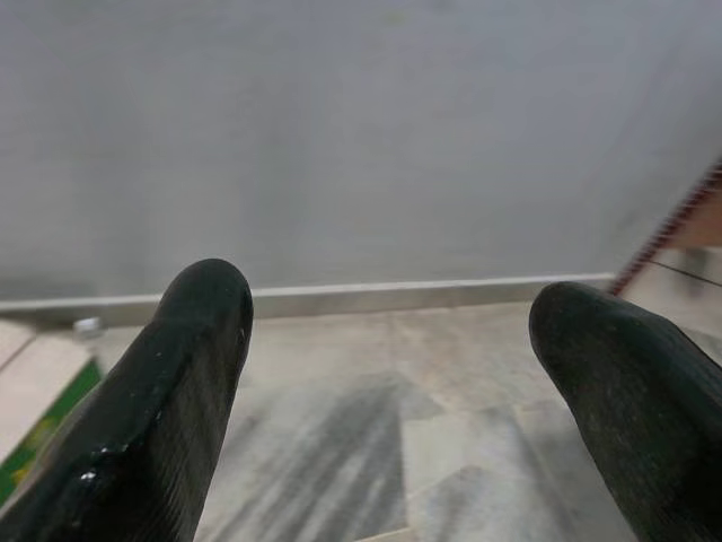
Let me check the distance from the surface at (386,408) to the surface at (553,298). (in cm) It comes to 91.9 cm.
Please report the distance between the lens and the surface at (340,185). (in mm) The depth is 861 mm.
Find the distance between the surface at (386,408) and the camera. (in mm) About 974 mm from the camera.
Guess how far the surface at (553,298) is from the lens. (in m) About 0.098 m.
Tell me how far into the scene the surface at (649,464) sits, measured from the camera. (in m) Roughly 0.066 m from the viewpoint.
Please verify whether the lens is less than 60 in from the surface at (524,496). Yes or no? yes
